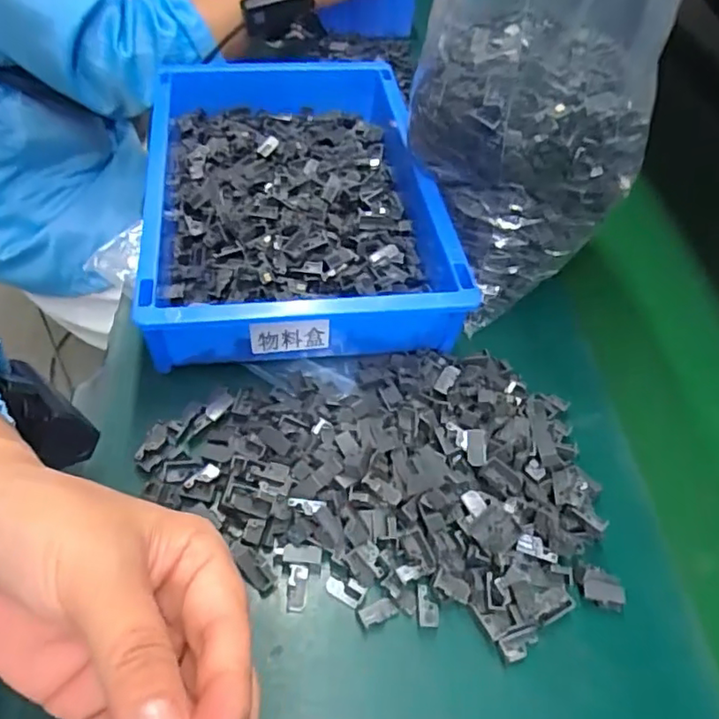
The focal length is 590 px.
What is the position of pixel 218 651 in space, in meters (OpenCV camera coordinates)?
(-0.040, 0.082, 0.161)

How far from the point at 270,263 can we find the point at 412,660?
258 mm

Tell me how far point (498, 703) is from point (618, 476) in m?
0.169

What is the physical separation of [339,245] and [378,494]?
19.0cm

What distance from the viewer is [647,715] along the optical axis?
301 millimetres

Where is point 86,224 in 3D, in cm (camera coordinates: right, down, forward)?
(-34.3, -16.9, 71.1)

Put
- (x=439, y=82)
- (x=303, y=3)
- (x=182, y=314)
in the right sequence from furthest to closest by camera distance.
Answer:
(x=303, y=3) > (x=439, y=82) > (x=182, y=314)

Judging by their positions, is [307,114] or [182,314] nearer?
[182,314]

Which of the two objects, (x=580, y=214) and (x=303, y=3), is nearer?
(x=580, y=214)

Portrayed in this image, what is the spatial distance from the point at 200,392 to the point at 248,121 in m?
0.286

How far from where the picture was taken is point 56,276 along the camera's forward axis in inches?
28.98

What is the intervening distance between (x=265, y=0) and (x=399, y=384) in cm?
43.2

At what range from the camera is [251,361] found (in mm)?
389

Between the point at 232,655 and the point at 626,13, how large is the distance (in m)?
0.369

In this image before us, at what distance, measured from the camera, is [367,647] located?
30.4 centimetres

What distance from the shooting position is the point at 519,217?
41.3 centimetres

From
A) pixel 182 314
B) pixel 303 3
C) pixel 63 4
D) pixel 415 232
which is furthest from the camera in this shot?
pixel 303 3

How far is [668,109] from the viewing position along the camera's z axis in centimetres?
72.2

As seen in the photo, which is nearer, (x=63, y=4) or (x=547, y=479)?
(x=547, y=479)

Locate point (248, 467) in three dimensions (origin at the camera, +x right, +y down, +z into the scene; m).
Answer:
(-0.065, 0.063, 0.339)

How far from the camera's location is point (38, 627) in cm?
17.3

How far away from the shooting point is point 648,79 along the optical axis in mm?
389

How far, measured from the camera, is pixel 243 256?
0.414m
